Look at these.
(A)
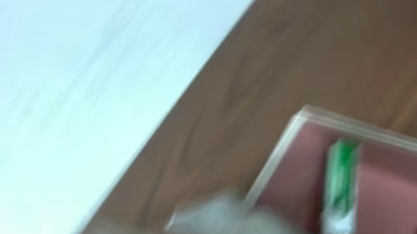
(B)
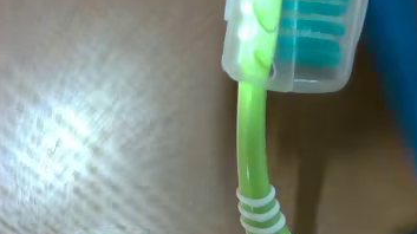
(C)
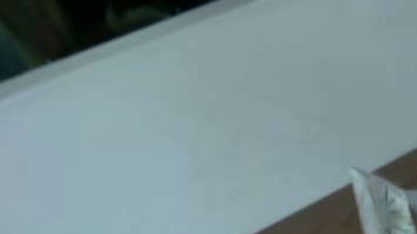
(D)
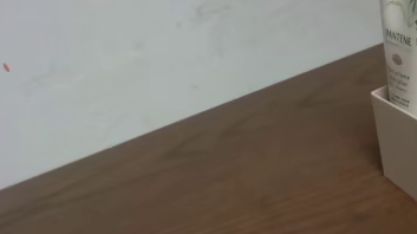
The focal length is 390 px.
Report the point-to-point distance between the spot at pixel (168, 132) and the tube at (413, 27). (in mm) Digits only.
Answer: 429
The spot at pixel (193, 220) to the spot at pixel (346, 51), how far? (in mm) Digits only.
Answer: 397
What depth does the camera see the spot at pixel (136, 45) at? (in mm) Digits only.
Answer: 583
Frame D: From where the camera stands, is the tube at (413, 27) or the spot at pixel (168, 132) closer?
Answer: tube at (413, 27)
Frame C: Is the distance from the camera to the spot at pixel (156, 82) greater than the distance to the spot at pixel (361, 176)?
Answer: Yes
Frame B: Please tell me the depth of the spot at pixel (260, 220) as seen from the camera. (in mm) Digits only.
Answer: 81
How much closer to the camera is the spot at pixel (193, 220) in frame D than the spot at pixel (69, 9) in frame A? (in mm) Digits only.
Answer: 91
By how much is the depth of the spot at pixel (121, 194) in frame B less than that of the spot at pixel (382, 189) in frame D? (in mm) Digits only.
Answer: 203
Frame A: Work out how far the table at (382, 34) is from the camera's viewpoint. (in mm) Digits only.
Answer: 445
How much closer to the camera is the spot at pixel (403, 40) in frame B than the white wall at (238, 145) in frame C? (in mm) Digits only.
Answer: 509
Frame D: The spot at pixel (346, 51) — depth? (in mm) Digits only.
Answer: 622
